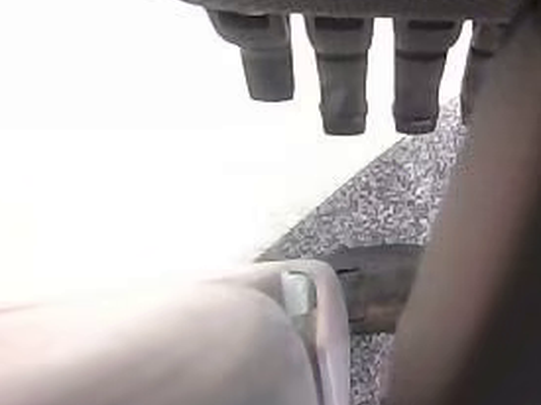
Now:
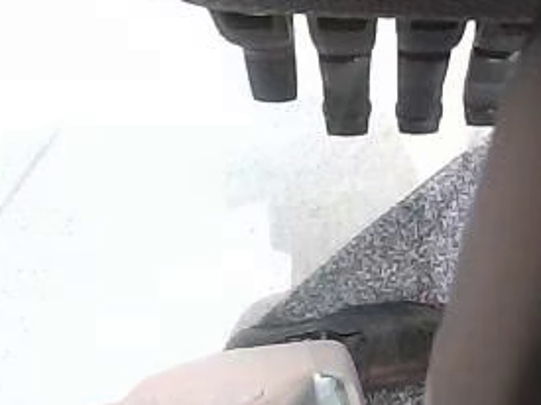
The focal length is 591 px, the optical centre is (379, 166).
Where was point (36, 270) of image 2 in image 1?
[23, 220]
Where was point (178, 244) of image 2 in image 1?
[170, 193]
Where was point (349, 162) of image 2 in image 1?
hidden
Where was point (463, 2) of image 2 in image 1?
on the gripper
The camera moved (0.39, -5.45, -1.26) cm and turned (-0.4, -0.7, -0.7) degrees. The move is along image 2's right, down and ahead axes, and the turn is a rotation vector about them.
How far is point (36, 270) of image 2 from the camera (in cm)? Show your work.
Match in image 1: (23, 220)
Lens distortion: small
Corrected for the turn = (23, 220) rotated by (0.4, 0.7, 0.7) degrees = (32, 211)
Disparity in y = 211 - 270 = -59 px
Pixels from centre = 211 - 166 = 45 px
Depth = (focal length * move down - pixels from centre * move ahead) / disparity = (591 * (-5.45) - 45 * (-1.26)) / (-59) = (-3220.95 - (-56.7)) / (-59) = -3164.25 / (-59) = 53.6 cm
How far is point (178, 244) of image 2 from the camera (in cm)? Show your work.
Match in image 1: (170, 193)
Lens distortion: small
Corrected for the turn = (170, 193) rotated by (0.4, 0.7, 0.7) degrees = (178, 186)
Disparity in y = 186 - 244 = -58 px
Pixels from centre = 186 - 166 = 20 px
Depth = (focal length * move down - pixels from centre * move ahead) / disparity = (591 * (-5.45) - 20 * (-1.26)) / (-58) = (-3220.95 - (-25.2)) / (-58) = -3195.75 / (-58) = 55.1 cm
